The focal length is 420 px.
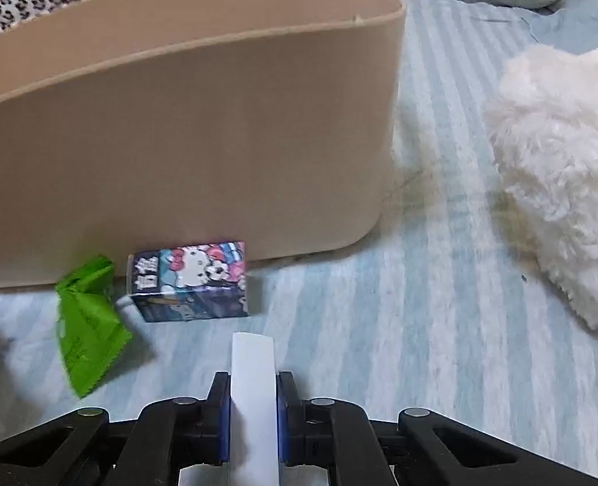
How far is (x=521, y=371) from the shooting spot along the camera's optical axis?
0.162 m

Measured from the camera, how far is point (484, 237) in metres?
0.212

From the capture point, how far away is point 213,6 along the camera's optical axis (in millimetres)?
281

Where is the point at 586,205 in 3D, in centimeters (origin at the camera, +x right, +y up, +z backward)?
(11.5, 1.8, -14.4)

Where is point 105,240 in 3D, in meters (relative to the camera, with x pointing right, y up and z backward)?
(-0.086, 0.002, -0.178)

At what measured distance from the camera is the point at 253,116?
14.5 cm

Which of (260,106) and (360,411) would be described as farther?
(260,106)

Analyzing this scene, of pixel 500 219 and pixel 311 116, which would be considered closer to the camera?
pixel 311 116

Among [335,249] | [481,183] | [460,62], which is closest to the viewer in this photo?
[335,249]

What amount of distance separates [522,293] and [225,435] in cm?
16.0

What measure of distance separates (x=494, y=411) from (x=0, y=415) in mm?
220

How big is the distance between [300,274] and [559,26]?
544mm

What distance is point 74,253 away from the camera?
0.182 m

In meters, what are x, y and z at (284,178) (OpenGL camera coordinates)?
(-0.005, 0.025, -0.168)

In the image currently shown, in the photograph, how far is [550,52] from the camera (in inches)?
6.15

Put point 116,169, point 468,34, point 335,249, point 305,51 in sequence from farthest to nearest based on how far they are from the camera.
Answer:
1. point 468,34
2. point 335,249
3. point 116,169
4. point 305,51

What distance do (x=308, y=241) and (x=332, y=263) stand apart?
0.018 m

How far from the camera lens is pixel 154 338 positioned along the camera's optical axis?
0.184 m

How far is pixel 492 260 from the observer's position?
0.201 m

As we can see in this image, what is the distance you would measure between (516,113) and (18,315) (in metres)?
0.260

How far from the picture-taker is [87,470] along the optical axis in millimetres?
66

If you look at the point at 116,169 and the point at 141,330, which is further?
the point at 141,330

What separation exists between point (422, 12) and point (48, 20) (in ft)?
1.355
